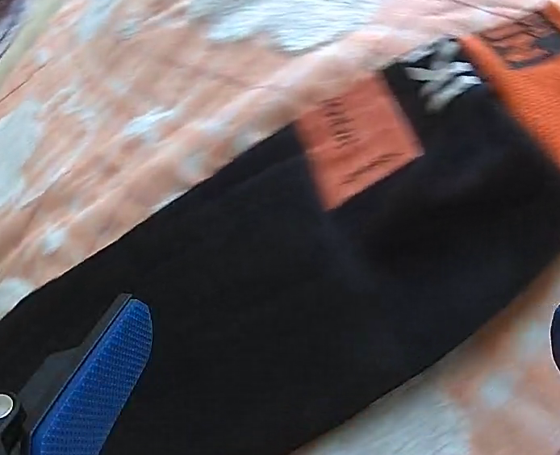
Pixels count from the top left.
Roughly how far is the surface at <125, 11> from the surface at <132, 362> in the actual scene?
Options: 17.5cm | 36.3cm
36.3cm
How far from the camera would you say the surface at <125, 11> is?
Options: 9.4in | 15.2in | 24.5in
15.2in
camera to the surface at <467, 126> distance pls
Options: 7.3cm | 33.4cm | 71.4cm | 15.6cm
15.6cm
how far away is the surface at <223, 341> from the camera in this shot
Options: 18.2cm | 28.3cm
18.2cm
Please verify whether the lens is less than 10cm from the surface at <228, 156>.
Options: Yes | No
No
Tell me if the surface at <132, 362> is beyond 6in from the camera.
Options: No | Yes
No
